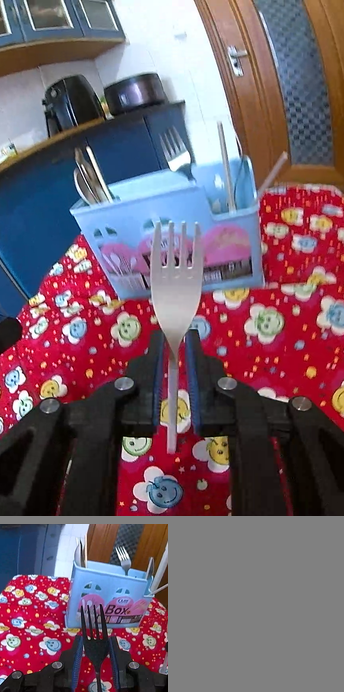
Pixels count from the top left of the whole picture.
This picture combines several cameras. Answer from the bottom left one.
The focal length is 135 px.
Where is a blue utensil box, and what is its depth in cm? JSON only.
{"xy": [108, 595], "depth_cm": 25.4}
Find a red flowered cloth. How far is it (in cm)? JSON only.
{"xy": [17, 629], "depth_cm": 23.3}
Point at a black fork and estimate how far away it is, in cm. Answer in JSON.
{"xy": [96, 651], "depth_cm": 11.5}
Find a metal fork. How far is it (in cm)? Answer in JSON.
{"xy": [123, 557], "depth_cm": 29.8}
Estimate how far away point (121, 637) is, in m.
0.289
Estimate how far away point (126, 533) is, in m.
1.254
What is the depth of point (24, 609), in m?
0.292
